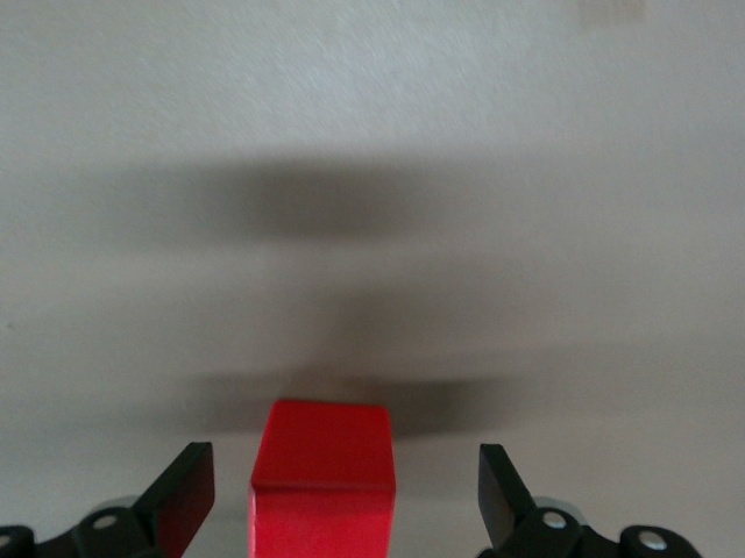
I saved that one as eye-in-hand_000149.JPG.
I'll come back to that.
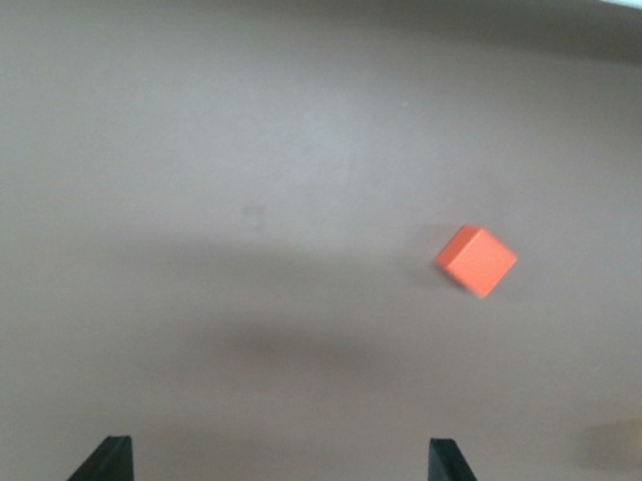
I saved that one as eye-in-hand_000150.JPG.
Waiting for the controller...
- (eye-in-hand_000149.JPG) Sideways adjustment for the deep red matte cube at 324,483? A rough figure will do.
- Just about 7 mm to the left.
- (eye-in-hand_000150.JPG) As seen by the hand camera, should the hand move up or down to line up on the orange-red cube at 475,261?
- It has to go up to point at the orange-red cube at 475,261.
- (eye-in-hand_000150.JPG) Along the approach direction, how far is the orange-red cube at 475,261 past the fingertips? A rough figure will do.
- The orange-red cube at 475,261 is 331 mm ahead.
